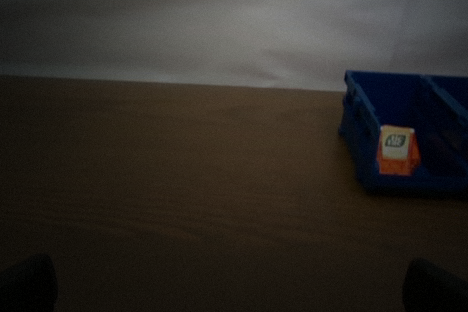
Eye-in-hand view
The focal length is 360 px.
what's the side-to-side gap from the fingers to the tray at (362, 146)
0.13 meters right

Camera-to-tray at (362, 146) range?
0.39 meters

